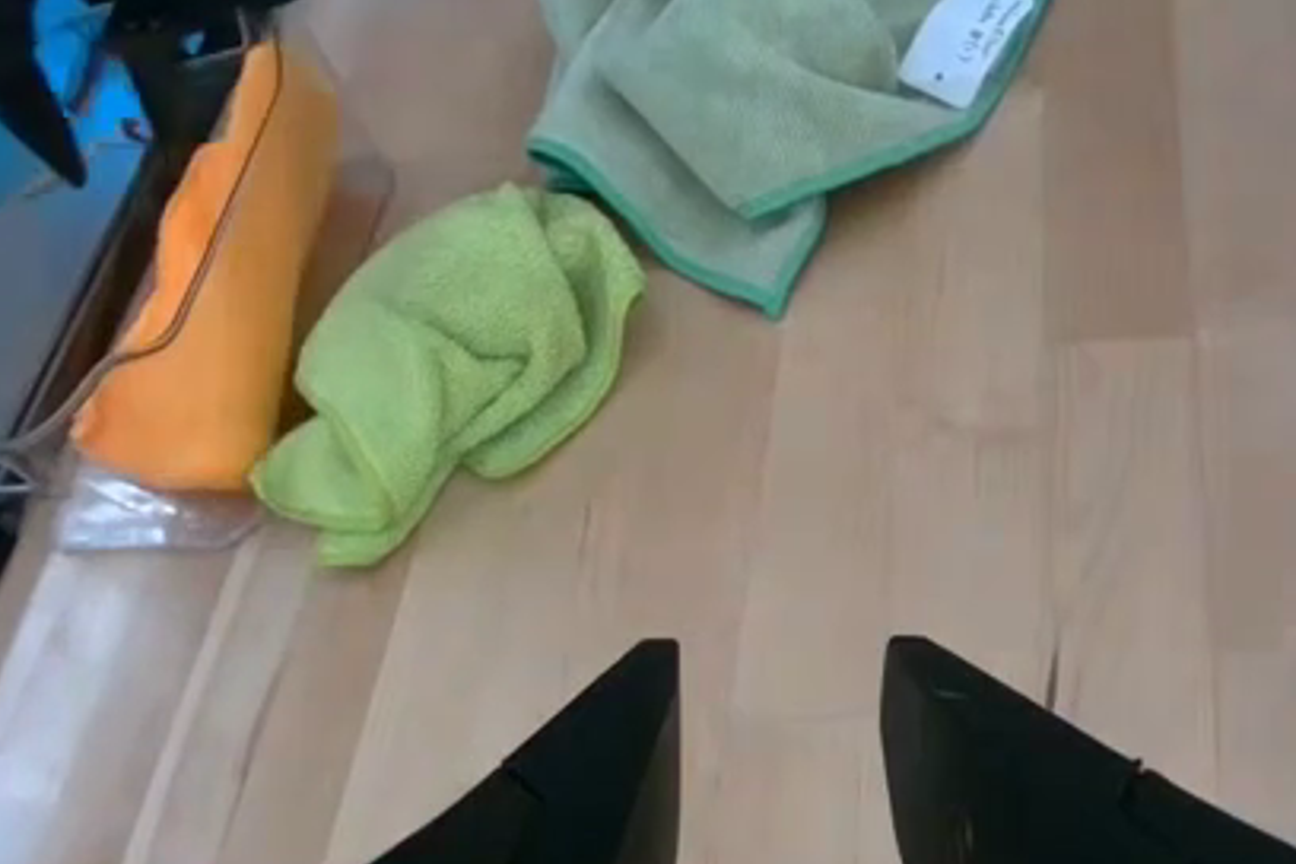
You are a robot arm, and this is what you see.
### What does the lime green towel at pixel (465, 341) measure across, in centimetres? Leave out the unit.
10.8

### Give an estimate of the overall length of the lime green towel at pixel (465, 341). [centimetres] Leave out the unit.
18.0

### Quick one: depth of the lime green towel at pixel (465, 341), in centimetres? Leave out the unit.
40.6

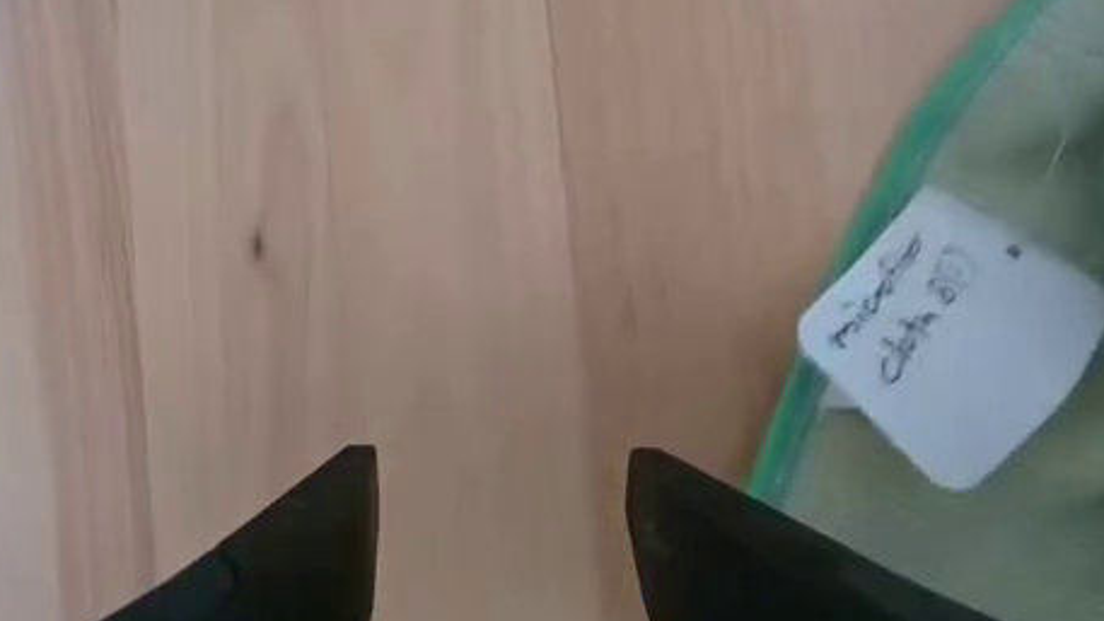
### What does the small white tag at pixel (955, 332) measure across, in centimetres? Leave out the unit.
3.8

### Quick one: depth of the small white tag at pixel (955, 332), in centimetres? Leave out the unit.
12.7

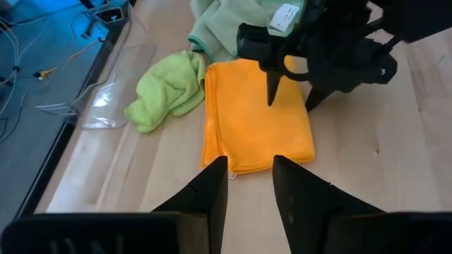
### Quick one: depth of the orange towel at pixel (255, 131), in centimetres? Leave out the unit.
33.4

